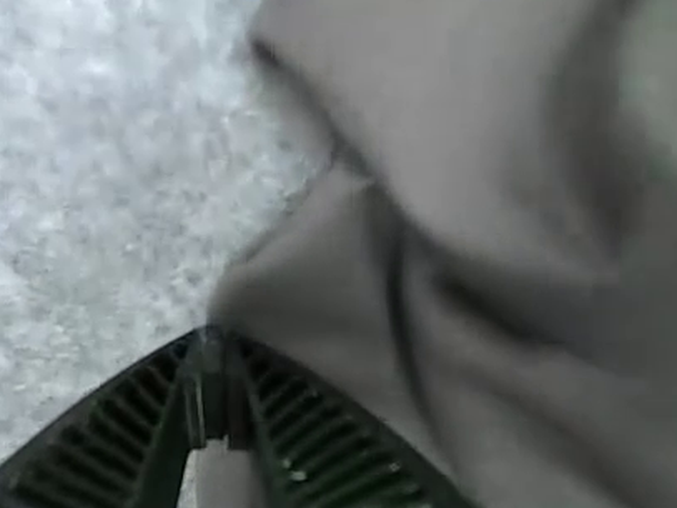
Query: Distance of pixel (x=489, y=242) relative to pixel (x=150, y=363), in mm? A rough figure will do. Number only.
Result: 56
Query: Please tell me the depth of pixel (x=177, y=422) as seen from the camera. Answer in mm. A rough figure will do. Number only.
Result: 111
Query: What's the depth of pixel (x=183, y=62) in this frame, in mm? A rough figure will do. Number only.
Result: 109
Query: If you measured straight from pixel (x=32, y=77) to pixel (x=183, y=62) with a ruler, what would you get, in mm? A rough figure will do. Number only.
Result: 23
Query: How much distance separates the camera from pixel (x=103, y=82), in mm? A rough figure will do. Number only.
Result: 109
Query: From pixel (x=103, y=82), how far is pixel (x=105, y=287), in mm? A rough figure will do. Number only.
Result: 36
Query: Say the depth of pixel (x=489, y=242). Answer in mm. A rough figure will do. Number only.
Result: 118
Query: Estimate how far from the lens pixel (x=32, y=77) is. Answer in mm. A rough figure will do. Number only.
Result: 107
